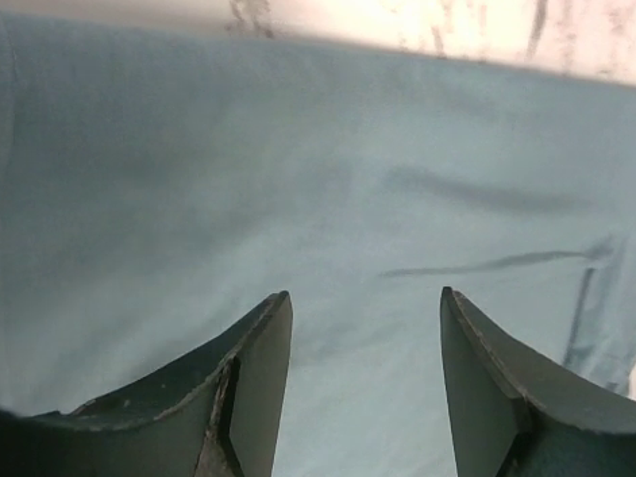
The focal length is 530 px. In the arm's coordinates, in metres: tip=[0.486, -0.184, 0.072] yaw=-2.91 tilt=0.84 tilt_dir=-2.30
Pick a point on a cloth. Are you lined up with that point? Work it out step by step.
Cloth: at (134, 181)
Going straight down, the gripper lands at: (260, 241)
Error right in the image ≈ -0.039 m
Error up in the image ≈ 0.032 m
Image right, in the arm's axes = (cos(yaw), sin(yaw)) = (cos(-2.91), sin(-2.91)) = (-0.973, -0.230)
Image up, in the arm's axes = (-sin(yaw), cos(yaw)) = (0.230, -0.973)
Move = error right × image right + error up × image up = -0.039 × (-0.973, -0.230) + 0.032 × (0.230, -0.973) = (0.045, -0.022) m
Goal = tip + move = (0.486, -0.184) + (0.045, -0.022) = (0.531, -0.206) m
Length of the move = √(0.045² + (-0.022)²) = 0.050 m
Lined up (within 0.02 m)? 0.050 ≥ 0.02, so no
